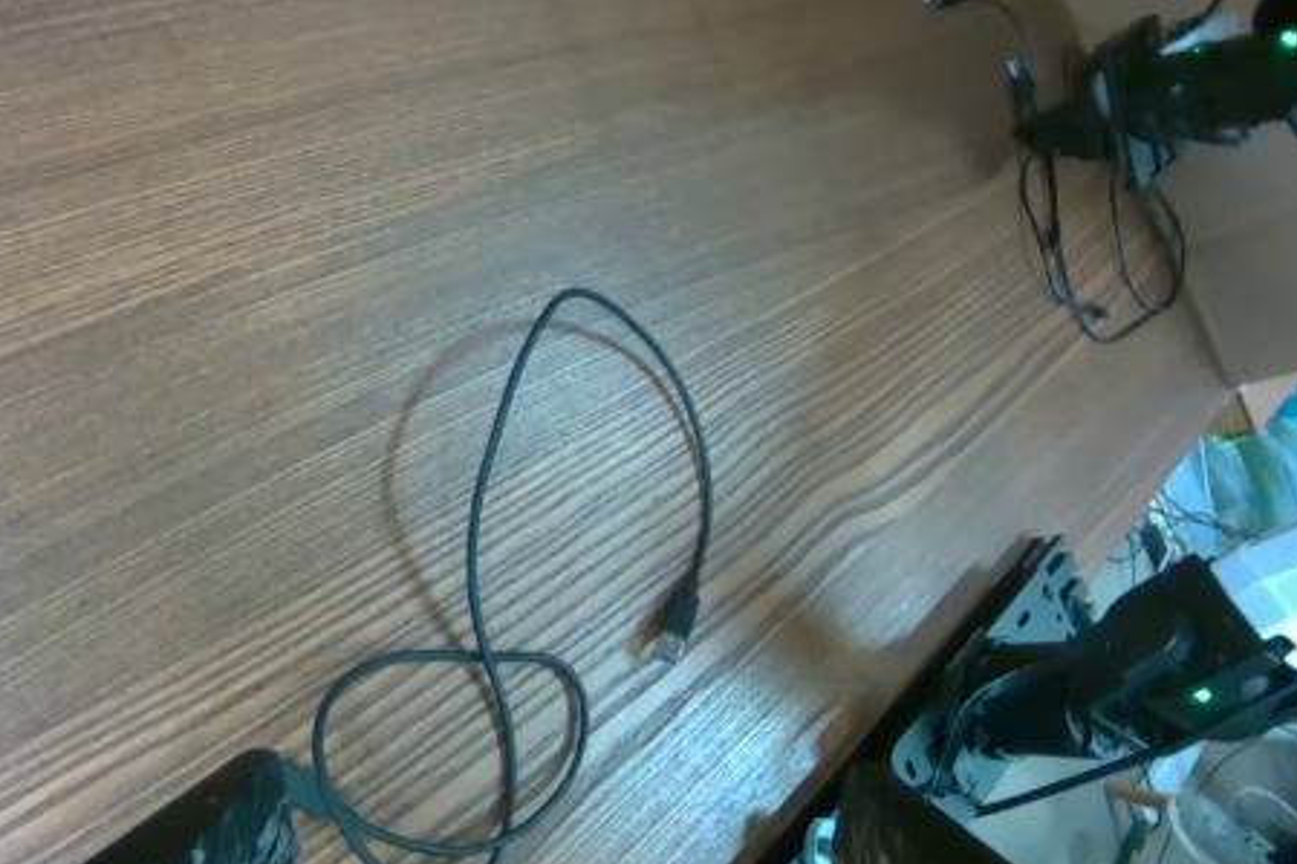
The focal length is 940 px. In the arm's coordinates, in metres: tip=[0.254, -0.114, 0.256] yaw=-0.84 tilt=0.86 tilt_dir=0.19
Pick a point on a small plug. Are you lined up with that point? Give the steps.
Small plug: pixel (680, 608)
Where the gripper would land if it went straight down: (163, 728)
Offset right in the image ≈ 0.228 m
Offset up in the image ≈ 0.057 m
Image right, in the arm's axes = (cos(yaw), sin(yaw)) = (cos(-0.84), sin(-0.84)) = (0.667, -0.745)
Image up, in the arm's axes = (-sin(yaw), cos(yaw)) = (0.745, 0.667)
Move = offset right × image right + offset up × image up = 0.228 × (0.667, -0.745) + 0.057 × (0.745, 0.667) = (0.195, -0.132) m
Target = tip + move = (0.254, -0.114) + (0.195, -0.132) = (0.449, -0.246) m
Length of the move = √(0.195² + (-0.132)²) = 0.235 m
Lined up (within 0.02 m)? 0.235 ≥ 0.02, so no
